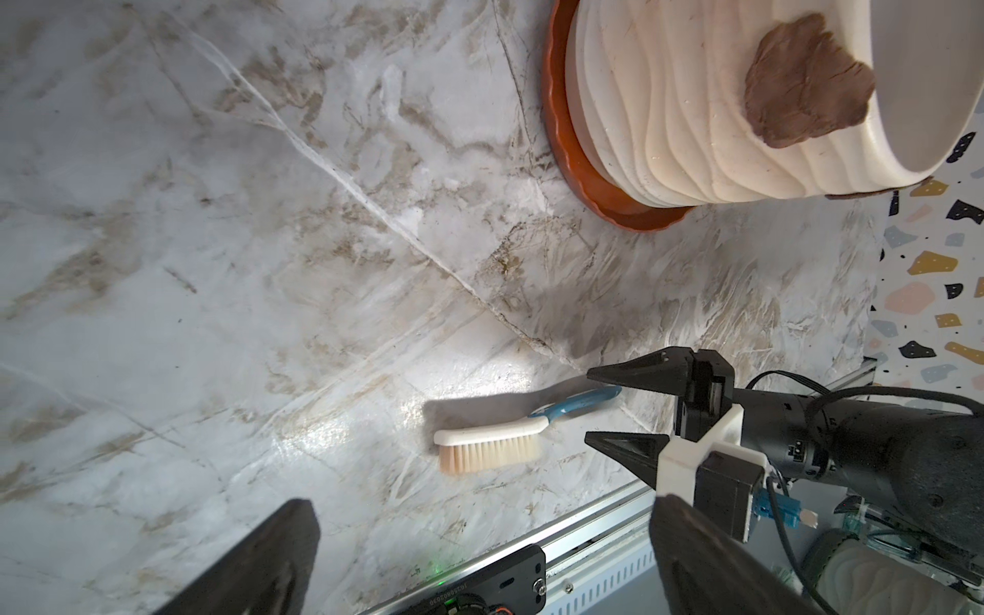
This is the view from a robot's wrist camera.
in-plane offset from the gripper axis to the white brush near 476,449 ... 7 mm left and 129 mm down
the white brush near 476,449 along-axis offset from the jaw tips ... 146 mm
